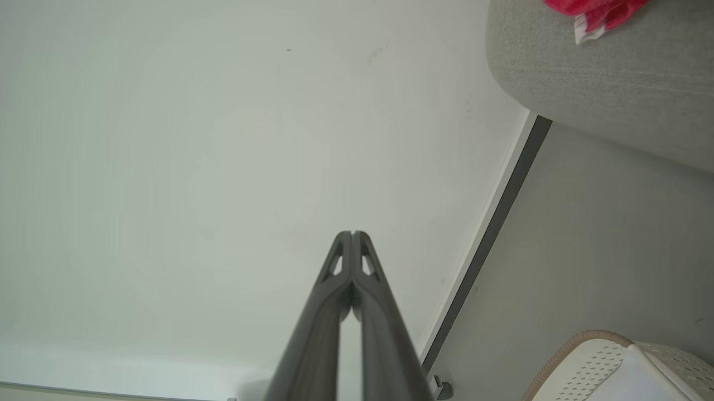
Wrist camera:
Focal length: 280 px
### If I'm looking through this camera, how far away is the point at (x=181, y=261)? Tell me briefly.
The point at (x=181, y=261) has a depth from the camera of 73.6 cm.

### If I'm looking through this camera, how far away is the point at (x=297, y=81)? Tell me briefly.
The point at (x=297, y=81) has a depth from the camera of 53.9 cm.

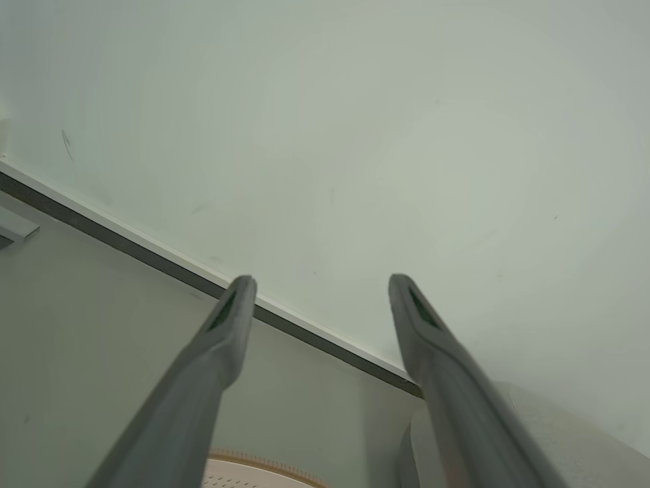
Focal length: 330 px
### If I'm looking through this camera, how far away is the point at (x=101, y=51)? Tell me briefly.
The point at (x=101, y=51) has a depth from the camera of 52.3 cm.

### If I'm looking through this camera, how far away is the point at (x=295, y=327)? Tell me briefly.
The point at (x=295, y=327) has a depth from the camera of 82.9 cm.

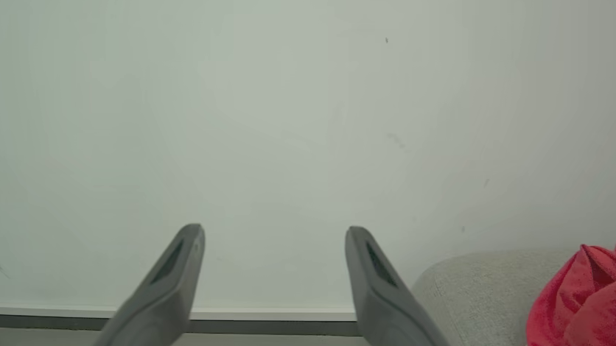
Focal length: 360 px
### If I'm looking through this camera, how far away is the point at (x=281, y=91)? Tell me briefly.
The point at (x=281, y=91) has a depth from the camera of 62.8 cm.

### If I'm looking through this camera, how far away is the point at (x=78, y=96)? Tell me briefly.
The point at (x=78, y=96) has a depth from the camera of 63.9 cm.

